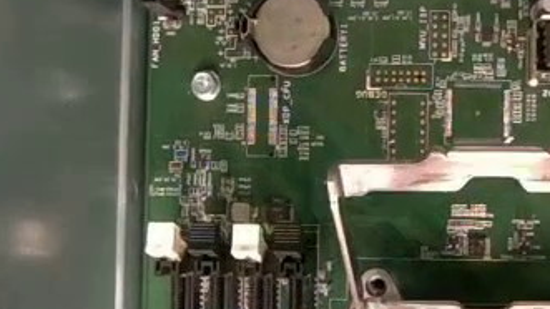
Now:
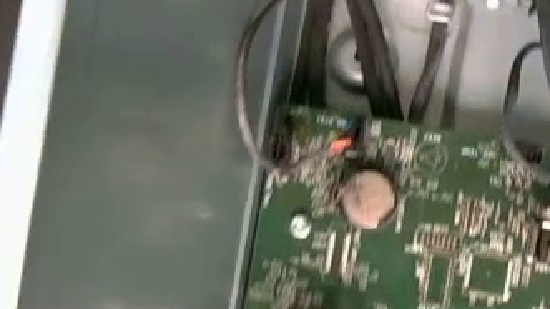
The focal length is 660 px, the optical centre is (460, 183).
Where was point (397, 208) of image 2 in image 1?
[338, 41]
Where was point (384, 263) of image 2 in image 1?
[330, 119]
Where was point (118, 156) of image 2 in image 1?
out of view
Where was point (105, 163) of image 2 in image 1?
out of view
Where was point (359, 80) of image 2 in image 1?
out of view
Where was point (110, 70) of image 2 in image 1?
out of view
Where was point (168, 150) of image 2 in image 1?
out of view
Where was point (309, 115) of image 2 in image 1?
out of view
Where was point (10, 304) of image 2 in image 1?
out of view
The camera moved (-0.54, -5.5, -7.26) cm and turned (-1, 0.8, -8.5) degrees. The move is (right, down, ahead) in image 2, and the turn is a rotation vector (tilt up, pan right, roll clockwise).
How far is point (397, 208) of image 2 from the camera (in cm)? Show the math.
Match in image 1: (338, 41)
Lens distortion: small
Without the rotation = (338, 41) rotated by (1, -0.8, 8.5) degrees = (351, 11)
Parallax in y = 11 - 208 = -197 px
Pixels from centre = 11 - 183 = -172 px
Depth = (focal length × move down - pixels from centre × move ahead) / parallax = (660 × (-5.5) - (-172) × (-7.26)) / (-197) = (-3630 - 1248.72) / (-197) = -4878.72 / (-197) = 24.8 cm
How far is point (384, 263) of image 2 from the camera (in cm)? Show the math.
Match in image 1: (330, 119)
Lens distortion: small
Without the rotation = (330, 119) rotated by (1, -0.8, 8.5) degrees = (332, 88)
Parallax in y = 88 - 263 = -175 px
Pixels from centre = 88 - 183 = -95 px
Depth = (focal length × move down - pixels from centre × move ahead) / parallax = (660 × (-5.5) - (-95) × (-7.26)) / (-175) = (-3630 - 689.7) / (-175) = -4319.7 / (-175) = 24.7 cm
